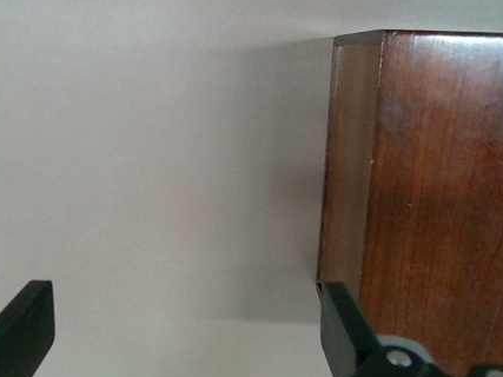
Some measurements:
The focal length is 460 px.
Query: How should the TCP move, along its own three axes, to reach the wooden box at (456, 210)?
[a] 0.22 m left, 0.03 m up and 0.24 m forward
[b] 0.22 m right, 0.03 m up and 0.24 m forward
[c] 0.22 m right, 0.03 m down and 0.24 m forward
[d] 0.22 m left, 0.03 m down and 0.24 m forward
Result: [c]
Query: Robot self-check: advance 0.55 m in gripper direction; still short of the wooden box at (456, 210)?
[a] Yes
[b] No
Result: [b]
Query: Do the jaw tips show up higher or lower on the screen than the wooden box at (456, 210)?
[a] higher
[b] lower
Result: [b]
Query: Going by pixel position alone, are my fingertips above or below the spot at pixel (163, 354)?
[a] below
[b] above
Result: [b]
